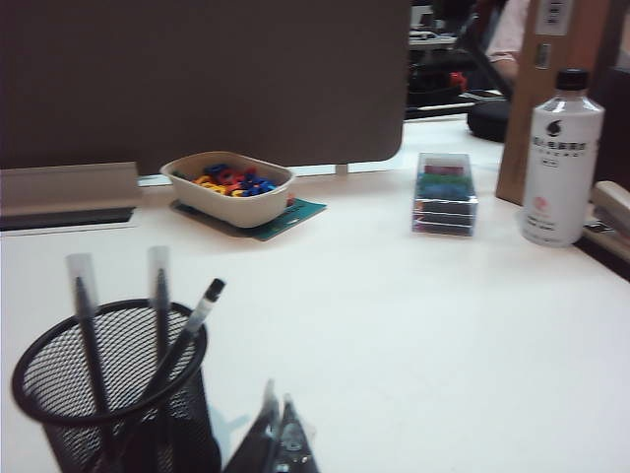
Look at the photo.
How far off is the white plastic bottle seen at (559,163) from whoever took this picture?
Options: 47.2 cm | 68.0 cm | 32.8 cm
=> 47.2 cm
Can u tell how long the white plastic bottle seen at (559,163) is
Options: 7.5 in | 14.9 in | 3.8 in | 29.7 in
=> 7.5 in
